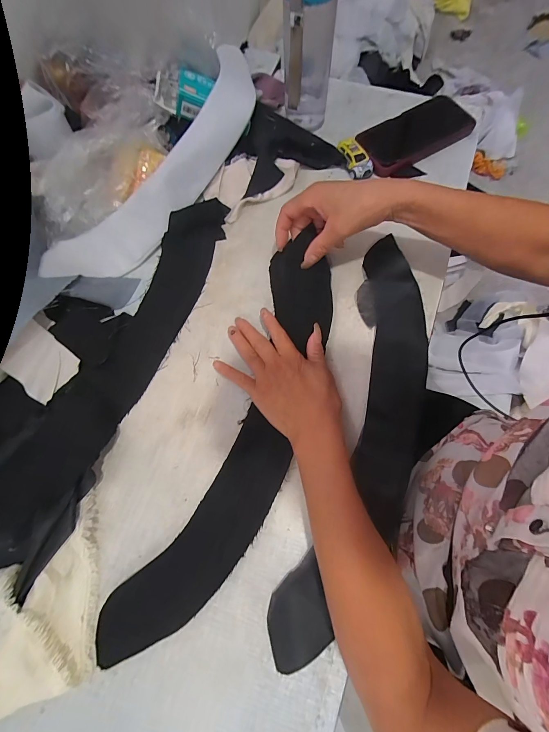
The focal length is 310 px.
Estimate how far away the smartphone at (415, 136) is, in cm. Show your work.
Edge pixels: (373, 172), (472, 117)
Real size parallel to the image plane ~ 16.5 cm
Size in pixels = sqrt((472 - 373)**2 + (172 - 117)**2) = 113 px
Distance = focal length * real size / size in pixels = 310 * 16.5 / 113 = 45.3 cm
